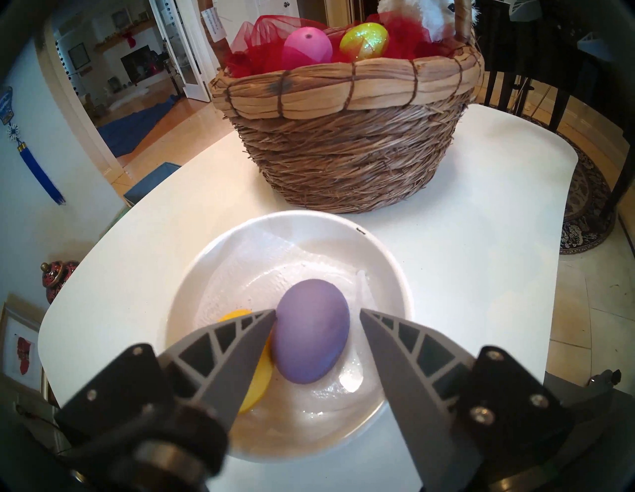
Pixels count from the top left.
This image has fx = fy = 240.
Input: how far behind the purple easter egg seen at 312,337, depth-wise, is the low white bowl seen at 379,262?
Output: 3.3 cm
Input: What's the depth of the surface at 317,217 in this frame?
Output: 15.9 cm
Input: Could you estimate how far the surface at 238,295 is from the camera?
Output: 17.2 cm
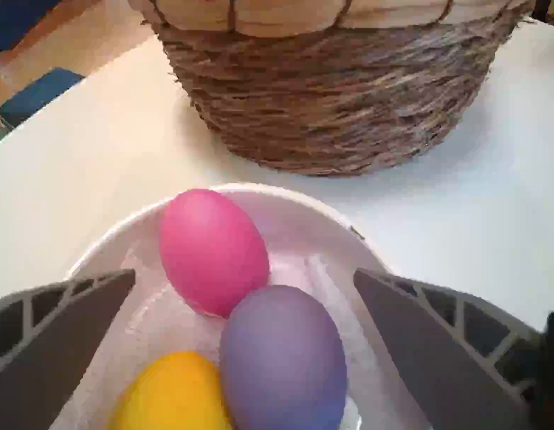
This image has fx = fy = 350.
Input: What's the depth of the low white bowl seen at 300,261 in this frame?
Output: 15.9 cm
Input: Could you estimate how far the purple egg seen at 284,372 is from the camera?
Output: 10.2 cm
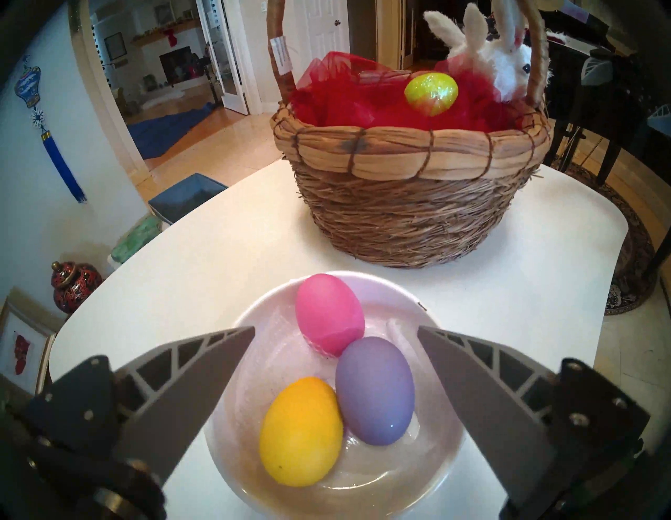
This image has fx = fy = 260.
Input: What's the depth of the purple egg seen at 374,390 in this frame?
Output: 11.8 cm
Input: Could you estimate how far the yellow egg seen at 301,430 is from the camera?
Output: 10.8 cm
